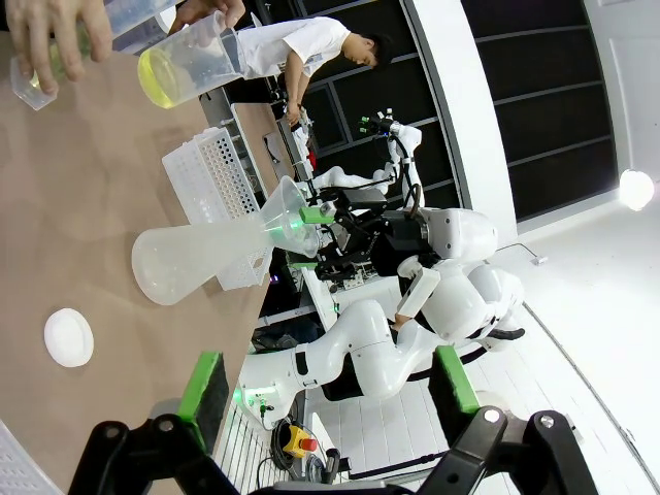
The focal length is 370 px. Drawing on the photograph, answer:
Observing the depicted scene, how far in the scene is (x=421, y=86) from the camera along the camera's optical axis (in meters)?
4.29

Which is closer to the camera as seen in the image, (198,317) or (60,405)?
(60,405)

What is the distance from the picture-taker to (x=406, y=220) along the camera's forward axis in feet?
1.58

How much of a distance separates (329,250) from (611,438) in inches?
109.40

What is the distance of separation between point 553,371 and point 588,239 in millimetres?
2297

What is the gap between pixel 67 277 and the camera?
0.994 ft

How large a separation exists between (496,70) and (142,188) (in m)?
4.79

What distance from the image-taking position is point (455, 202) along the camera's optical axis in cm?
492.0

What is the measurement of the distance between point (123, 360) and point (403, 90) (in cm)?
468.8

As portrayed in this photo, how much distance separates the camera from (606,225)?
407.1 centimetres

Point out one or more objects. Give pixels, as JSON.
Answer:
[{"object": "pale yellow-green solution", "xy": [160, 81]}]

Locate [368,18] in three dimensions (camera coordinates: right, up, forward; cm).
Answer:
(49.4, 285.1, 385.5)

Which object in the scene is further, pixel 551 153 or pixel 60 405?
pixel 551 153

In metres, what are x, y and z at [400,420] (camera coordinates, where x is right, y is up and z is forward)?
(0.620, -1.412, 2.917)

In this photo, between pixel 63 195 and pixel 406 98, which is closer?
pixel 63 195

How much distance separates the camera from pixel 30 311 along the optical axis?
243 millimetres

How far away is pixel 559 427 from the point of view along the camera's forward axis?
8.6 cm

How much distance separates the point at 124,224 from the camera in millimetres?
426
